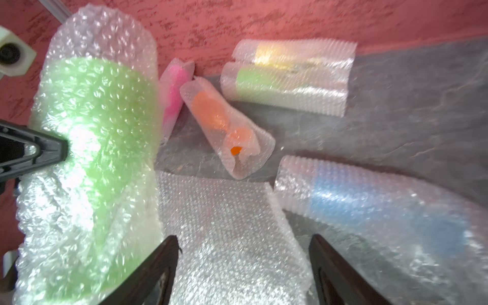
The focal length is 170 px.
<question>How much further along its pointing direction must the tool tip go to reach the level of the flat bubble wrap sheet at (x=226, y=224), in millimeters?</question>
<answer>184mm or so.</answer>
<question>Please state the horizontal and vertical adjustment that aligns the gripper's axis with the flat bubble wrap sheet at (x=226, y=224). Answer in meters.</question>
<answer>It's 0.031m left and 0.193m down in the gripper's frame.</answer>
